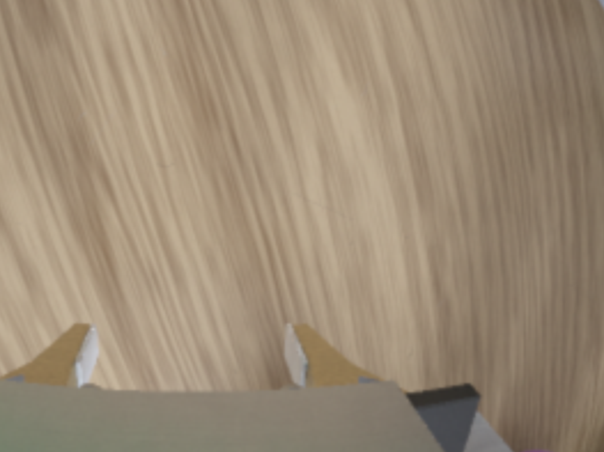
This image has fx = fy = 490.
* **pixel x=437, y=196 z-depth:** 6.3in
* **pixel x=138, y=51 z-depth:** 4.9in
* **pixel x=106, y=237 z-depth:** 5.4in
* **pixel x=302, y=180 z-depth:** 5.8in
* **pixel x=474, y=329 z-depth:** 7.0in
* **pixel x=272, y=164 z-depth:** 5.6in
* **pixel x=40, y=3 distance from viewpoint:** 4.5in
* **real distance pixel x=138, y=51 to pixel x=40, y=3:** 1.3in
